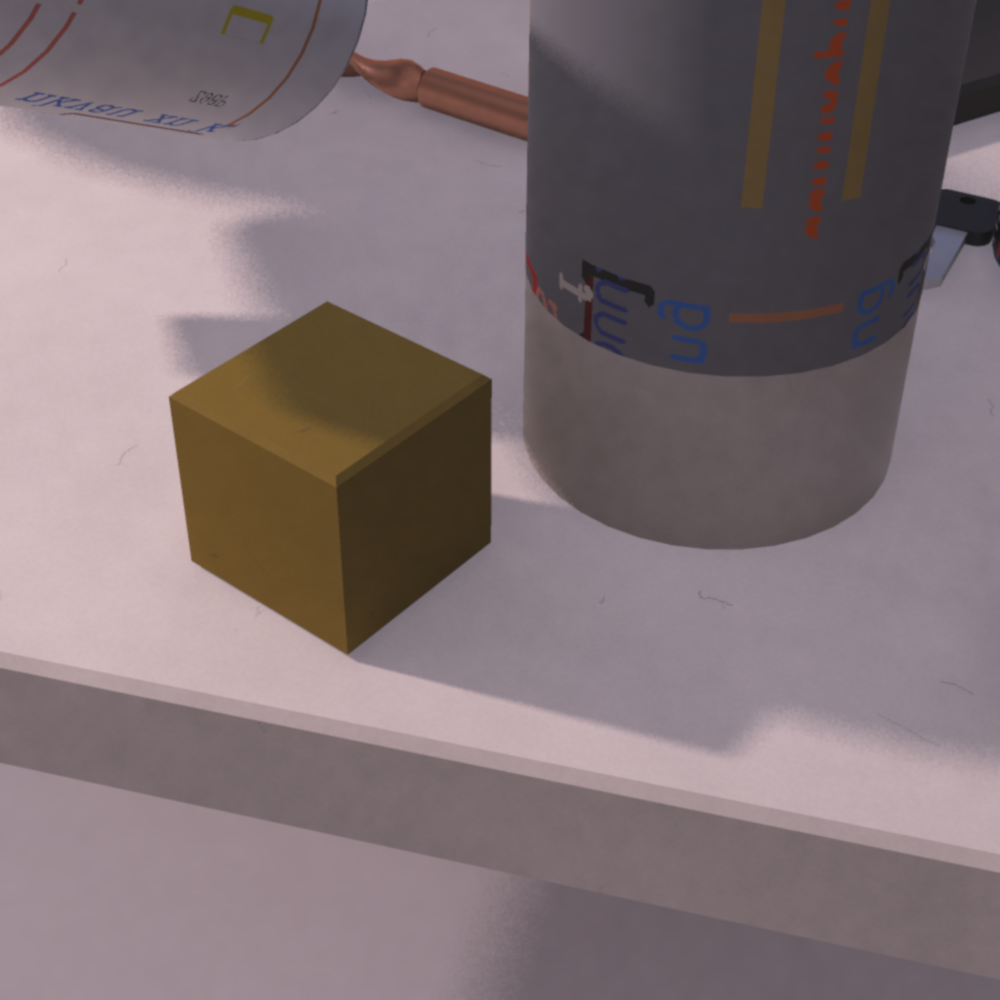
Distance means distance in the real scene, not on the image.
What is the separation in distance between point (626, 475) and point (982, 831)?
3.64 inches

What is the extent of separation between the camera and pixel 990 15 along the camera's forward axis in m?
0.497

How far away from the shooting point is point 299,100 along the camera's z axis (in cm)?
36.6

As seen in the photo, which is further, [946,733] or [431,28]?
[431,28]

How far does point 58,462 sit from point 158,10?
94 millimetres

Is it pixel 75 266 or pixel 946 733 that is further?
pixel 75 266

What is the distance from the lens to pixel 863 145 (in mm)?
281

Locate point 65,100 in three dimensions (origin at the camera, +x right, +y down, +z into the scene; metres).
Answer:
(-0.080, -0.073, 0.317)

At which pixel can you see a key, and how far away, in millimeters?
(958,231), 418 millimeters

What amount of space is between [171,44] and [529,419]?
0.324 feet

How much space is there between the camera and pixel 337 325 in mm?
317

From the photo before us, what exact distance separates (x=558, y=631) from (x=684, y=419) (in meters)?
0.044

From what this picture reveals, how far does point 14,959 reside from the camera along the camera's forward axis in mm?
1305

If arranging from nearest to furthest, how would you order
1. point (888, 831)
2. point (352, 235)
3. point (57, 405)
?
point (888, 831)
point (57, 405)
point (352, 235)

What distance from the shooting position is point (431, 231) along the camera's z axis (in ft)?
1.388

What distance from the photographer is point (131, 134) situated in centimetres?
46.2

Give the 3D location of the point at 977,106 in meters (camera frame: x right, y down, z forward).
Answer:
(0.128, -0.106, 0.467)

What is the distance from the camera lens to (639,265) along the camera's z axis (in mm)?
297
